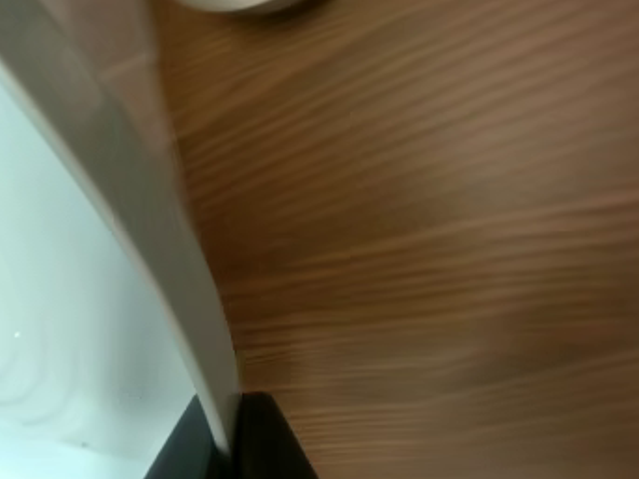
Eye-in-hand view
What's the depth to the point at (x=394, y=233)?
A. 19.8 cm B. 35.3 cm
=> B
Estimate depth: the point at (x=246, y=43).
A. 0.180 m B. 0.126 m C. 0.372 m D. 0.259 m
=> C
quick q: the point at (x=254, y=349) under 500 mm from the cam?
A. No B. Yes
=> B
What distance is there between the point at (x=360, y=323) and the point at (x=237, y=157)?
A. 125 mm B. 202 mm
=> A
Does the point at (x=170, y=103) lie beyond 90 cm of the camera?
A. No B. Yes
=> A
